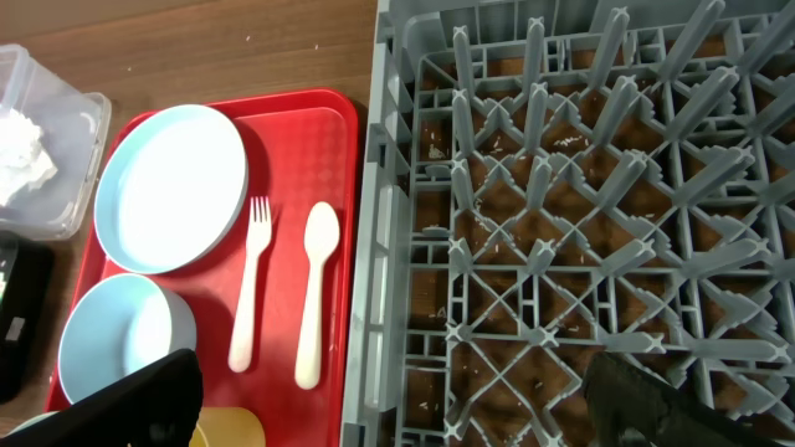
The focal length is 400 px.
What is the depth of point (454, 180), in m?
0.291
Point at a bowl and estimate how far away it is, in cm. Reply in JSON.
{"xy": [131, 324], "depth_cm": 38.2}
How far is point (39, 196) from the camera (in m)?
0.454
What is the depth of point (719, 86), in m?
0.240
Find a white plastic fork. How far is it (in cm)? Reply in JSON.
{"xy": [257, 240], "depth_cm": 37.9}
